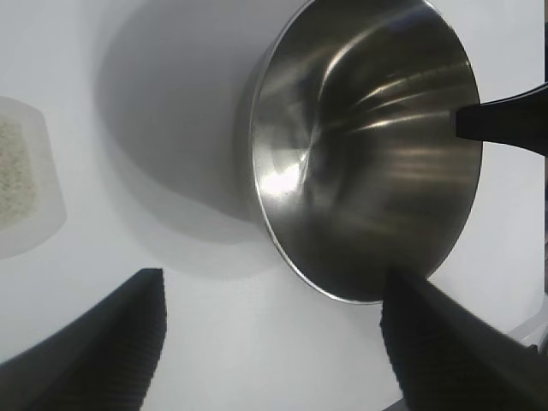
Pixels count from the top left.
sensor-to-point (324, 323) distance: 427 mm
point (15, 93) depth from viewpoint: 255 mm
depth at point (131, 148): 295 mm
